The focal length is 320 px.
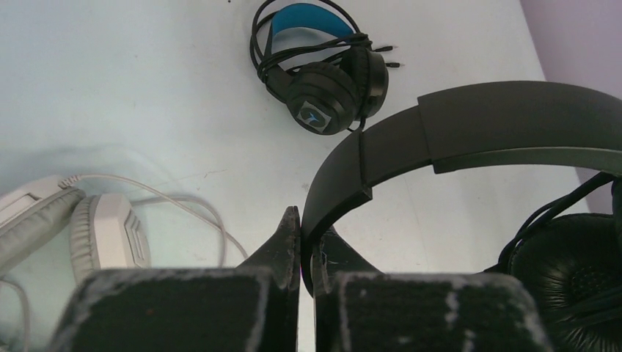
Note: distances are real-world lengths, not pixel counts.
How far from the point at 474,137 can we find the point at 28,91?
18.82 inches

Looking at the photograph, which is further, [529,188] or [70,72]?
[529,188]

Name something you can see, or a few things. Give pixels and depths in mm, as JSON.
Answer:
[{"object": "blue headband", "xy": [312, 17], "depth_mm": 476}, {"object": "all-black headphones", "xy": [477, 125], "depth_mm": 75}]

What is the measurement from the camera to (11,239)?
26.1cm

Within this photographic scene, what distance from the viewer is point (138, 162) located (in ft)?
1.27

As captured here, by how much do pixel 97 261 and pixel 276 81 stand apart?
0.29m

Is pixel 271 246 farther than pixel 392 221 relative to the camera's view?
No

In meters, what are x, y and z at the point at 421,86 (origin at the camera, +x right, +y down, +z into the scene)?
(0.194, -0.163, 0.565)

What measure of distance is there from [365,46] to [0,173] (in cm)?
47.7

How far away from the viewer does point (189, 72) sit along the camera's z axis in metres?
0.43

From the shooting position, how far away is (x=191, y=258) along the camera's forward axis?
0.39m

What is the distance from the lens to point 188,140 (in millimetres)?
414

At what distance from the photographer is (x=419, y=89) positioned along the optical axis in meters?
0.56

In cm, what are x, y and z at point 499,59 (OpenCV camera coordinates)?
(38.7, -24.5, 65.2)

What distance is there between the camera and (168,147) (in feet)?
1.32

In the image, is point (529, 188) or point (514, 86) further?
point (529, 188)

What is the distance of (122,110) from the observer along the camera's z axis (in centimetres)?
39.3

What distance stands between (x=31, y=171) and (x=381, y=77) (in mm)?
431
